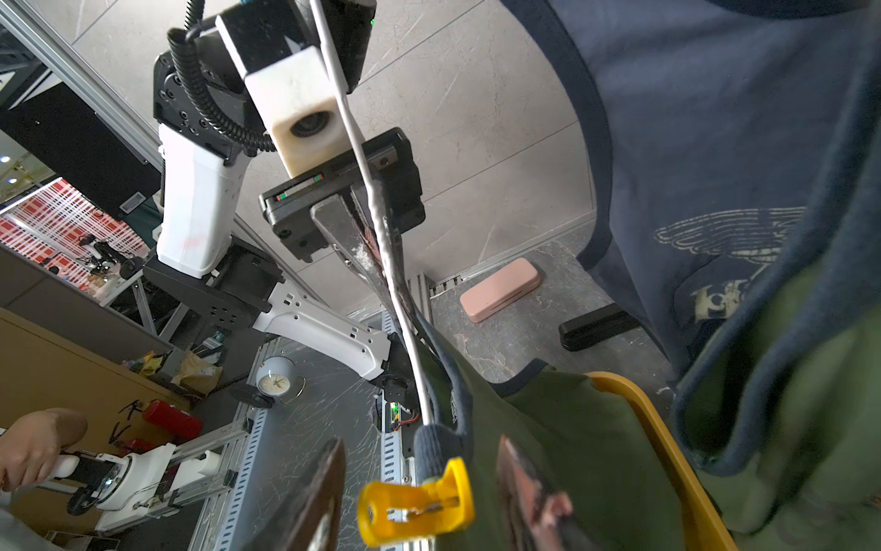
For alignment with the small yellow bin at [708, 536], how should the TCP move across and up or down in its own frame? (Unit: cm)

27.0 cm to the right, 25.1 cm down

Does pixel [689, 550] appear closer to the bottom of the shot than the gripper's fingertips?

yes

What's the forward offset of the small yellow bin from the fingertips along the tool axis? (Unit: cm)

approx. 10.0 cm

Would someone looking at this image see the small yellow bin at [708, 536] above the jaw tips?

no

